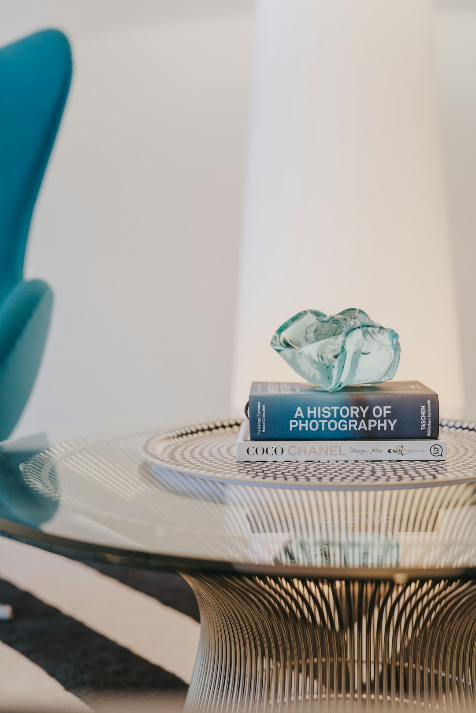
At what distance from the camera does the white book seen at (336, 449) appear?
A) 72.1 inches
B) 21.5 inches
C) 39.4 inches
C
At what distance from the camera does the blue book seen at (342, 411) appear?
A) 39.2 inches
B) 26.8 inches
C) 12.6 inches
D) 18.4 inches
A
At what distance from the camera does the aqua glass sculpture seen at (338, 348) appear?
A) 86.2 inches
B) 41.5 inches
B
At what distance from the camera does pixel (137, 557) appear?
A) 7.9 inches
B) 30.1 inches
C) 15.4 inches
B
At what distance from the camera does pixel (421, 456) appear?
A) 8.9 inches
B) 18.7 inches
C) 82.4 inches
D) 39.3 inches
D
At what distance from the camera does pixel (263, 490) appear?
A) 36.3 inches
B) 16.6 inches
A
